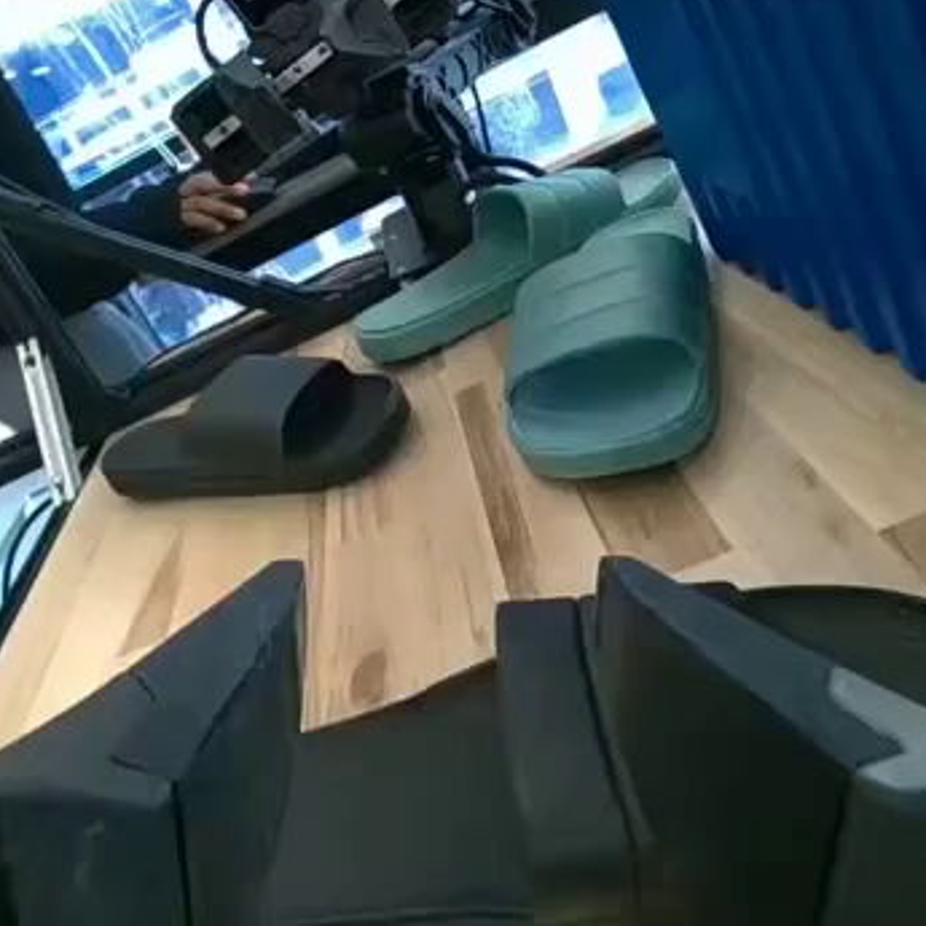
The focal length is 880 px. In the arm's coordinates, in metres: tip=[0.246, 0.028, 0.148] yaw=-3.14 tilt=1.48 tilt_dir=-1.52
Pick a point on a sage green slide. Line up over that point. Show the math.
Sage green slide: at (610, 379)
Spot straight below the gripper: below the image
Offset right in the image ≈ 0.050 m
Offset up in the image ≈ 0.292 m
Image right, in the arm's axes = (cos(yaw), sin(yaw)) = (cos(-3.14), sin(-3.14)) = (-1.000, -0.002)
Image up, in the arm's axes = (-sin(yaw), cos(yaw)) = (0.002, -1.000)
Move = offset right * image right + offset up * image up = 0.050 * (-1.000, -0.002) + 0.292 * (0.002, -1.000) = (-0.049, -0.292) m
Goal = tip + move = (0.246, 0.028) + (-0.049, -0.292) = (0.197, -0.264) m
Distance to move = sqrt((-0.049)^2 + (-0.292)^2) = 0.296 m
Already lined up (within 0.02 m)? 0.296 >= 0.02, so no
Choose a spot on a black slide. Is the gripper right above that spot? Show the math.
Black slide: at (293, 425)
Spot straight below the gripper: below the image
Offset right in the image ≈ -0.124 m
Offset up in the image ≈ 0.393 m
Image right, in the arm's axes = (cos(yaw), sin(yaw)) = (cos(-3.14), sin(-3.14)) = (-1.000, -0.002)
Image up, in the arm's axes = (-sin(yaw), cos(yaw)) = (0.002, -1.000)
Move = offset right * image right + offset up * image up = -0.124 * (-1.000, -0.002) + 0.393 * (0.002, -1.000) = (0.125, -0.393) m
Goal = tip + move = (0.246, 0.028) + (0.125, -0.393) = (0.371, -0.365) m
Distance to move = sqrt(0.125^2 + (-0.393)^2) = 0.412 m
Lined up (within 0.02 m)? 0.412 >= 0.02, so no
